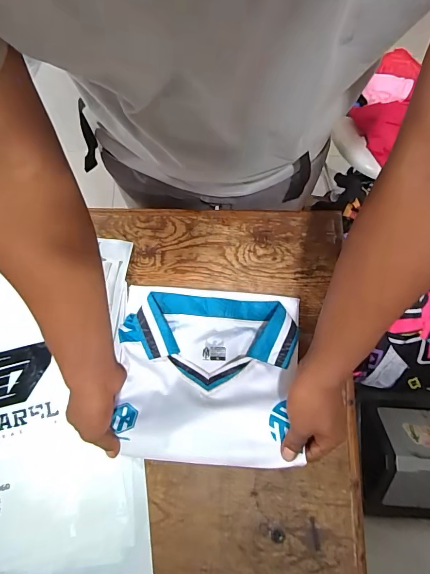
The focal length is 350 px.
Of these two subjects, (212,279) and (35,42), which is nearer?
(35,42)

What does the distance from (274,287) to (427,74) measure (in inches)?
14.38

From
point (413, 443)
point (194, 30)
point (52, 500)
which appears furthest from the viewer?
point (413, 443)

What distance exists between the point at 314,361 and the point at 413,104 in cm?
26.4

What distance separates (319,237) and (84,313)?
0.408m

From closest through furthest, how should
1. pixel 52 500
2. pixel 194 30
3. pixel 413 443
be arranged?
pixel 194 30
pixel 52 500
pixel 413 443

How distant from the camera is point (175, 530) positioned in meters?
0.491

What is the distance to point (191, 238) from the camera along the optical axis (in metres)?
0.584

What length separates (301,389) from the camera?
41.2 cm

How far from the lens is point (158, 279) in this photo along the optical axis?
22.71 inches

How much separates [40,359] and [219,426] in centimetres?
28.3

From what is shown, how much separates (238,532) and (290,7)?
22.84 inches

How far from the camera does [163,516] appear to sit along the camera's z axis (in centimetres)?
49.4

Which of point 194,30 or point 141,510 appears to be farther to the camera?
point 141,510

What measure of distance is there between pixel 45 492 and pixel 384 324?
0.498m

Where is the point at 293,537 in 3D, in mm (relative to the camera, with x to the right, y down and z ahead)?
(111, 354, 490)

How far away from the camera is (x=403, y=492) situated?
0.836 metres

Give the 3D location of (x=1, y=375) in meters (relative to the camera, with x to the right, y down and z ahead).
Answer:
(-0.310, 0.129, 0.503)

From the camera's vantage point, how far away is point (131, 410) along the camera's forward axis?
19.07 inches

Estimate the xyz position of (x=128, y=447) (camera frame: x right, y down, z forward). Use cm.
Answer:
(-11.5, 21.5, 46.3)

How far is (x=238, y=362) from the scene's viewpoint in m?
0.504

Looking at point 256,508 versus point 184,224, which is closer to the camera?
point 256,508

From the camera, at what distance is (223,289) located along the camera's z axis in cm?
56.2
